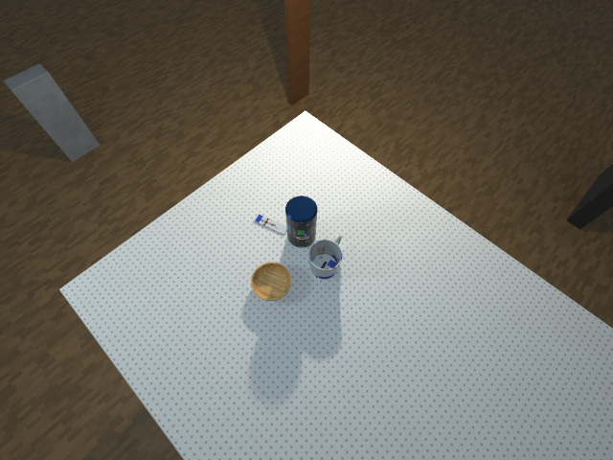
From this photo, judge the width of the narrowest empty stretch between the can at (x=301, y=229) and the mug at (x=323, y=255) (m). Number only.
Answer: 0.025
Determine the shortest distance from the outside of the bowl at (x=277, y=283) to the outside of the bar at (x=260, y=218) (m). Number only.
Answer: 0.086
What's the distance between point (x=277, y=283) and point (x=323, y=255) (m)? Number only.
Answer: 0.120
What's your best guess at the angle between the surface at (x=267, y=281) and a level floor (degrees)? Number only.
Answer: 0
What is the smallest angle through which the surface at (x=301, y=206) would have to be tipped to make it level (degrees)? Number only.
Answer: 0
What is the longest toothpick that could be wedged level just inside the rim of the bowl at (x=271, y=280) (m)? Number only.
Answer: 0.078
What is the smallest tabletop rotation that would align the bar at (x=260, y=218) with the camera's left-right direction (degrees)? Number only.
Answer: 26
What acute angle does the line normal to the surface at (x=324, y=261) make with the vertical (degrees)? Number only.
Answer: 0
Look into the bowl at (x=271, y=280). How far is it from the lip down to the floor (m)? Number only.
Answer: 0.021
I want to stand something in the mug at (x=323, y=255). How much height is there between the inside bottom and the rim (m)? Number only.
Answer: 0.058
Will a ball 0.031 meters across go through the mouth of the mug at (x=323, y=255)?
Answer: Yes.
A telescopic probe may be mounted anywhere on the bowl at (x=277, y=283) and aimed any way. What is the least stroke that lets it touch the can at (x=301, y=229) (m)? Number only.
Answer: 0.062
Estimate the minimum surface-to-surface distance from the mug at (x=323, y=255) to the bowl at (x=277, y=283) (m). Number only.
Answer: 0.046
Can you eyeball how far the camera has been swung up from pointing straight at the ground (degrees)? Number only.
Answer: 29
